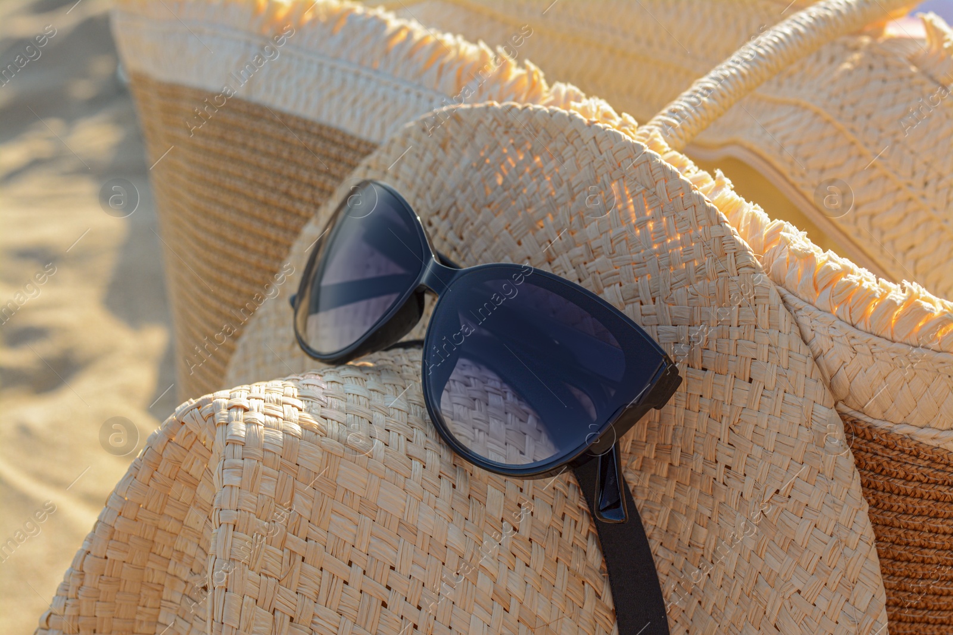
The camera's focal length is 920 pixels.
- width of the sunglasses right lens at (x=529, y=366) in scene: 61 millimeters
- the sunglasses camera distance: 298 millimeters
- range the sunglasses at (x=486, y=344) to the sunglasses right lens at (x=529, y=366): 17 millimeters
